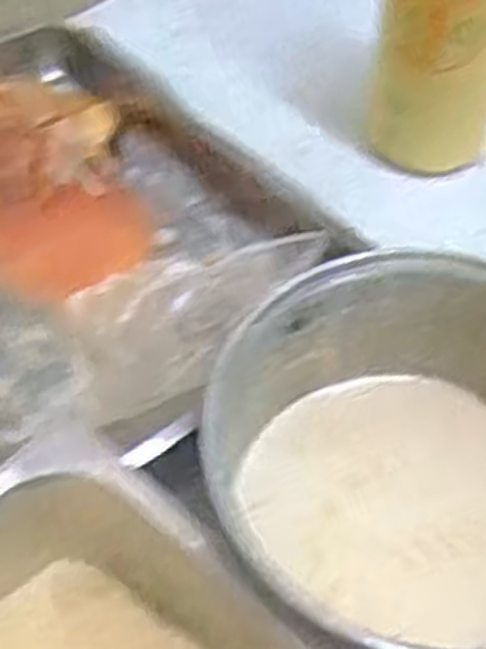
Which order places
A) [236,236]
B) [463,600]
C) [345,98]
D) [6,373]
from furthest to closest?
[345,98] → [236,236] → [6,373] → [463,600]

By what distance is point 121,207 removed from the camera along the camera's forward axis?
769 mm

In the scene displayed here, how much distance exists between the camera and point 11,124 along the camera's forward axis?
2.480ft

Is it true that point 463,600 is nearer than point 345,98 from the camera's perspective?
Yes

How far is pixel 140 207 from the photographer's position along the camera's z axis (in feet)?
2.541

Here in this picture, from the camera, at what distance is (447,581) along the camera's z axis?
58.4cm

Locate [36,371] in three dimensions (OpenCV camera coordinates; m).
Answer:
(-0.129, 0.030, 0.656)

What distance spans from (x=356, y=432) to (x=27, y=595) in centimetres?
21.1

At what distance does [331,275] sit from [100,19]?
1.470 ft

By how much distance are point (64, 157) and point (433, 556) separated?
0.399 m

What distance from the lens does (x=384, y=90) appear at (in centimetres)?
73.9

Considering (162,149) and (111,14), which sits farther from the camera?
(111,14)

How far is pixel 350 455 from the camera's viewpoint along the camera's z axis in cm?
61.7

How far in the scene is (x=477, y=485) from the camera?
609 mm

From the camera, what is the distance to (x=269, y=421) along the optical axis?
0.618 m

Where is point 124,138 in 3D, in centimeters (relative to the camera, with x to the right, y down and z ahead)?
(-8.9, -14.0, 79.5)

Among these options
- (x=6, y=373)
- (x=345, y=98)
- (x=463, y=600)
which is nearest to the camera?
(x=463, y=600)

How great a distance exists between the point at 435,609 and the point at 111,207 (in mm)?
373

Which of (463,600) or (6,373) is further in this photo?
(6,373)

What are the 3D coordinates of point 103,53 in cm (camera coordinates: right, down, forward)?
(-10.6, -20.6, 80.3)

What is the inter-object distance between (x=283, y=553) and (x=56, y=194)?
32.3cm

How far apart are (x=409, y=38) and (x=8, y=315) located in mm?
323

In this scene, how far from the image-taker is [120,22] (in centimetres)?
90.8
